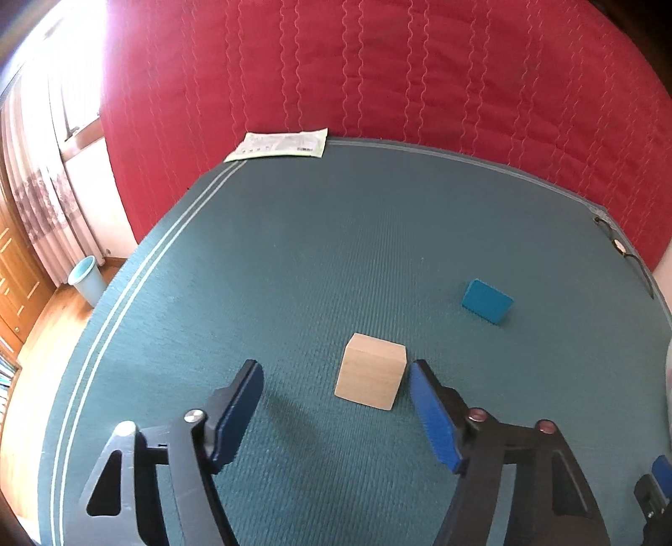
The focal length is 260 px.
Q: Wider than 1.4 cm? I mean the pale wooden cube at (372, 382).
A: yes
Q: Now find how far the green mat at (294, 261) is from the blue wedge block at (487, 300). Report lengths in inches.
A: I get 5.2 in.
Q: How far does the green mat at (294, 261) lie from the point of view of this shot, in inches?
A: Around 7.2 in.
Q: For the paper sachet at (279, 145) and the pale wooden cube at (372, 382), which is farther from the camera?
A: The more distant is the paper sachet.
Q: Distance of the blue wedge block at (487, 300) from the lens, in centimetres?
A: Depth: 14.1 cm.
